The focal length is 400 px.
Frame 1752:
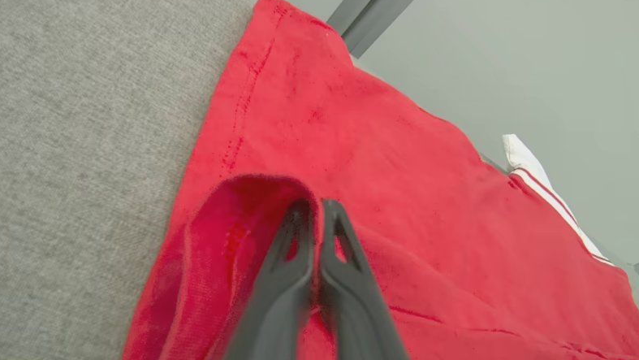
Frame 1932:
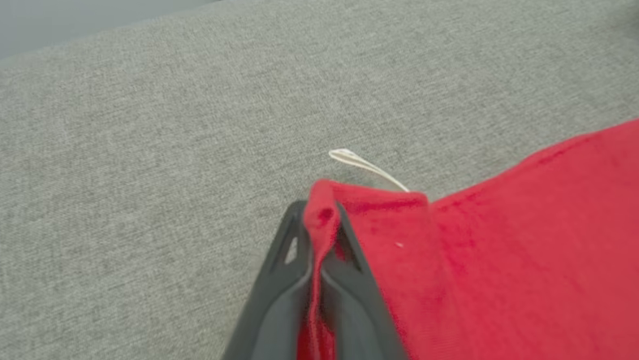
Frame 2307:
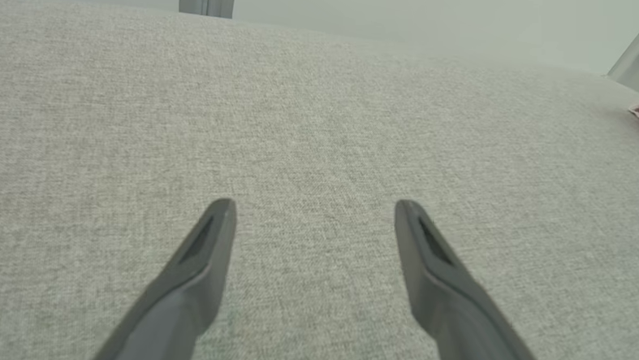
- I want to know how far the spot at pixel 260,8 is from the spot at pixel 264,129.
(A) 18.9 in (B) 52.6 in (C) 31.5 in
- A
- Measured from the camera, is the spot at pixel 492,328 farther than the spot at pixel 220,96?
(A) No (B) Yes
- A
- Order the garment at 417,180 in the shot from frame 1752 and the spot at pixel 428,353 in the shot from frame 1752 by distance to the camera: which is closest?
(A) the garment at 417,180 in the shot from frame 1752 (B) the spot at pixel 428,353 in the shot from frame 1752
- B
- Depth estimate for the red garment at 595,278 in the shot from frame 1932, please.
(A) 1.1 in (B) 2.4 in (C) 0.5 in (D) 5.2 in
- D
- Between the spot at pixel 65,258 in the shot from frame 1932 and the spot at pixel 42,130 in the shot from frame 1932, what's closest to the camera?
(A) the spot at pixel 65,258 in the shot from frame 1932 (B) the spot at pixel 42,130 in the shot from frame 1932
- A
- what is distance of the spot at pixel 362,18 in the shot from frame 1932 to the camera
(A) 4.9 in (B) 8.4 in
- B
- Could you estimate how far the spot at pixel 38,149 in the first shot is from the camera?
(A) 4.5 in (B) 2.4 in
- A
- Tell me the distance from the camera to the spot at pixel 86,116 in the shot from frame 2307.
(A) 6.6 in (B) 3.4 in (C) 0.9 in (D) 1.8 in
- A
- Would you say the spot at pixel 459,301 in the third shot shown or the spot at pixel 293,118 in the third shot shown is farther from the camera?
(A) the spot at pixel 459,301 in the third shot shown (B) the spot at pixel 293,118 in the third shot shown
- B
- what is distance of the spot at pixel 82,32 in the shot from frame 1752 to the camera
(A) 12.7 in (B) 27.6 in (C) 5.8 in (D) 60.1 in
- C
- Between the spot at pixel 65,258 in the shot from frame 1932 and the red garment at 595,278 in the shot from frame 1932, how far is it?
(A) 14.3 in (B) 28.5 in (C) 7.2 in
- C
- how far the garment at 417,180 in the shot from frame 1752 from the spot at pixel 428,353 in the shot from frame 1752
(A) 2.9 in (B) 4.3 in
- B
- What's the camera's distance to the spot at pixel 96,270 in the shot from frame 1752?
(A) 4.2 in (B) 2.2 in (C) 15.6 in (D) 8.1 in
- A
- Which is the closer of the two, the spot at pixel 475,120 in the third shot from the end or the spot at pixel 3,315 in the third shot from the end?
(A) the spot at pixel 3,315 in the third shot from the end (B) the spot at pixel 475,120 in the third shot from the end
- A
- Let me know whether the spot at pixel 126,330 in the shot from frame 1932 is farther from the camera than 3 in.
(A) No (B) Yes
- B
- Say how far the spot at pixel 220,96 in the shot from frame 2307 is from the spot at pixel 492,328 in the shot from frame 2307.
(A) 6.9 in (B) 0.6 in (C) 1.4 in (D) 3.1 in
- A
